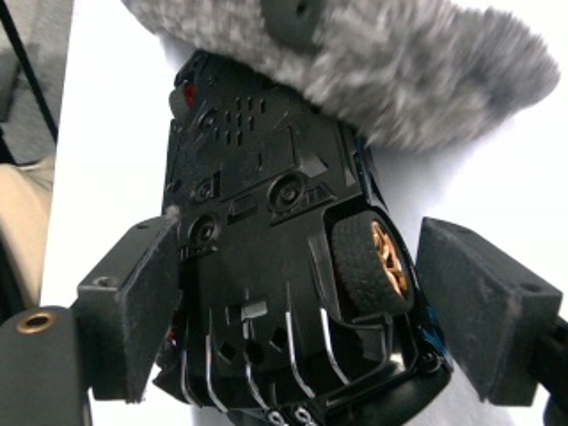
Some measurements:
- What's the camera's distance to point (382, 126)? Measure in cm. Leave out the unit.
= 10.2
- What's the camera's distance to point (331, 118)? Measure in cm. Leave out the unit.
= 9.5
- What's the camera's distance to point (309, 118)? Measure in cm. Leave out the unit.
= 9.3
- What's the camera's distance to point (25, 210)? Measure in cm. Leave out the unit.
= 24.8
